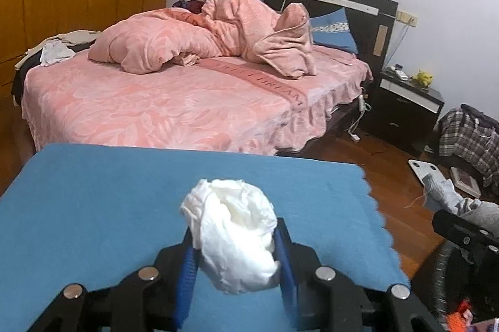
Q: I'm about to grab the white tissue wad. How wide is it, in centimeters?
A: 3 centimetres
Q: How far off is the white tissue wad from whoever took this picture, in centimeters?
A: 10 centimetres
